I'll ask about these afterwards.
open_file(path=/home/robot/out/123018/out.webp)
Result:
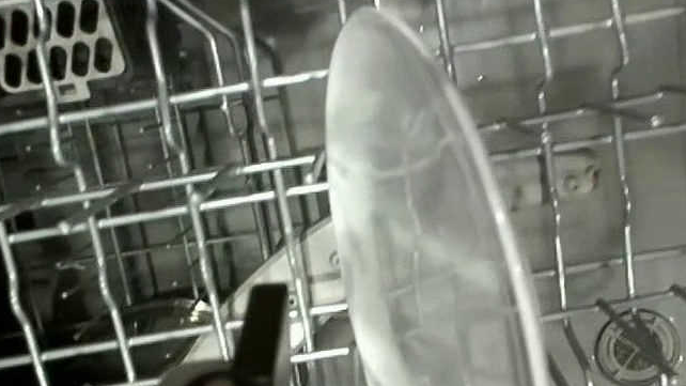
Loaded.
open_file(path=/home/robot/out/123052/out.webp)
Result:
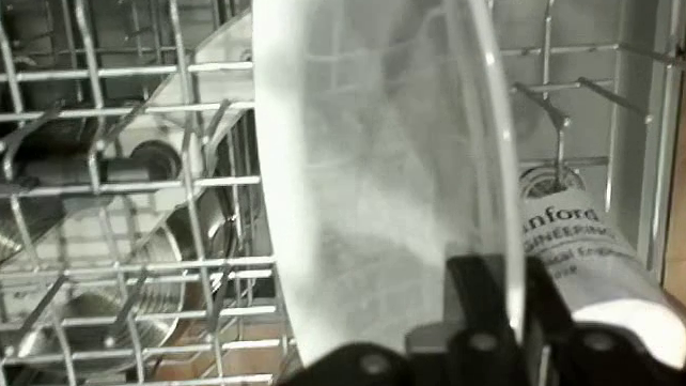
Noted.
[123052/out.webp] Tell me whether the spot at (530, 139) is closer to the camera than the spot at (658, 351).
no
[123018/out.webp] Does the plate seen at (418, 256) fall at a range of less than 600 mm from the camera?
yes
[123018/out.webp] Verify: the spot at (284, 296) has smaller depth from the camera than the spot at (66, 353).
yes
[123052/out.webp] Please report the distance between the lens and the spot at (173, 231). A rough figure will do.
From where the picture was taken, the spot at (173, 231) is about 477 mm away.
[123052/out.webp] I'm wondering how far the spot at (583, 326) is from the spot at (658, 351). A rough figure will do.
The straight-line distance between the spot at (658, 351) and the spot at (583, 326) is 243 mm.
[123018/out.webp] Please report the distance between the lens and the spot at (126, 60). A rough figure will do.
Along the camera's viewing axis, the spot at (126, 60) is 543 mm out.
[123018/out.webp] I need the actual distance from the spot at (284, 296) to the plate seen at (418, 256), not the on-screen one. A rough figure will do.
In the real scene, the spot at (284, 296) and the plate seen at (418, 256) are separated by 142 mm, point to point.
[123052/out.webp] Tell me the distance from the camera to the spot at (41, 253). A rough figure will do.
The distance between the camera and the spot at (41, 253) comes out to 465 mm.
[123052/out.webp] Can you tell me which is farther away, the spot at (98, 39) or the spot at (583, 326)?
Looking at the spot at (98, 39) and the spot at (583, 326), the one further back is the spot at (98, 39).
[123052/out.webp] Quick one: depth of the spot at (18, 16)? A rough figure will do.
From where the picture was taken, the spot at (18, 16) is about 429 mm away.
